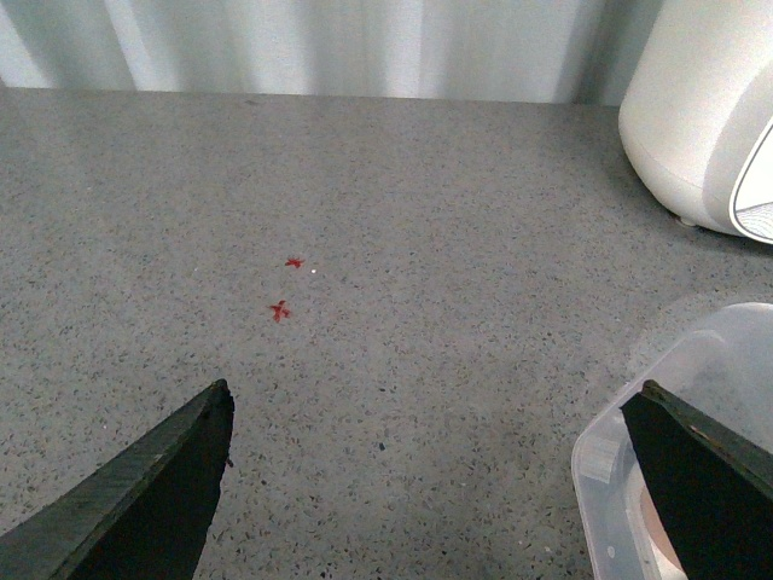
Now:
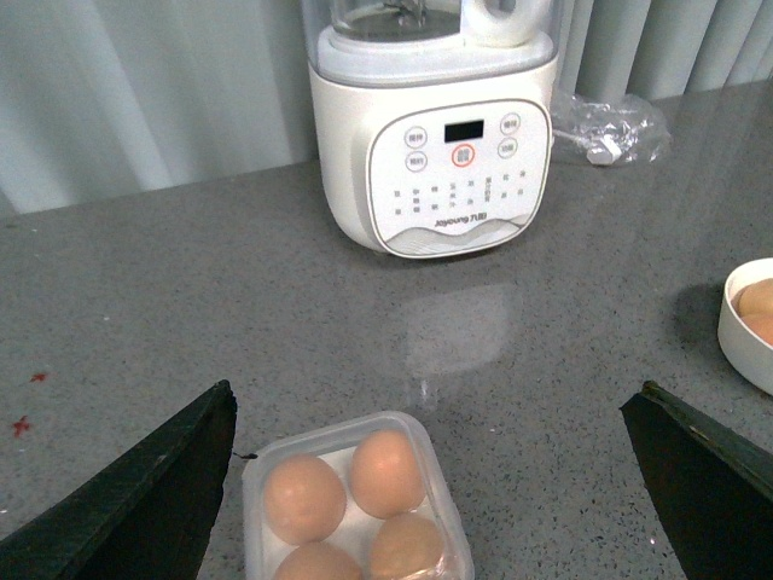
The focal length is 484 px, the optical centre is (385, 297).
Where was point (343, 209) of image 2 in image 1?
[676, 160]
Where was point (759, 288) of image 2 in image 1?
out of view
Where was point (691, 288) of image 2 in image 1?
out of view
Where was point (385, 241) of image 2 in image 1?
[737, 209]
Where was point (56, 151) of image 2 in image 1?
[318, 32]
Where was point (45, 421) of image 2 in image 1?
[305, 312]
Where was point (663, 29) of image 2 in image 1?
out of view
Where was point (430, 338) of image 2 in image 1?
out of view
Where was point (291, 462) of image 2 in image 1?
hidden
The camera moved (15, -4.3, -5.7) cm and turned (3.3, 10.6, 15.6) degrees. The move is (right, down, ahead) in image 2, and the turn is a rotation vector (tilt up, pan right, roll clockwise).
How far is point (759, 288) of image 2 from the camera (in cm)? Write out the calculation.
In image 1: out of view, so can't triangulate
Depth by eye ≈ 35.5 cm
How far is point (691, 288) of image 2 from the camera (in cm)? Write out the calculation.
In image 1: out of view, so can't triangulate
Depth by eye ≈ 41.4 cm
